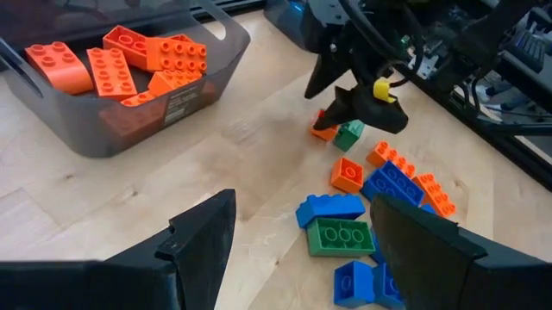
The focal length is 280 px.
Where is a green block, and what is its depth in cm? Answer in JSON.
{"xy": [340, 237], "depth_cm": 27.2}
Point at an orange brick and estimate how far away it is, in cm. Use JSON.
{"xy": [348, 172], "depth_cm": 33.7}
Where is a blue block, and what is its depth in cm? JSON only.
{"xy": [354, 278], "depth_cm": 24.3}
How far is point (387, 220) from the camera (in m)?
0.092
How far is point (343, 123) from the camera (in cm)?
33.1
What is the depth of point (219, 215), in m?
0.085
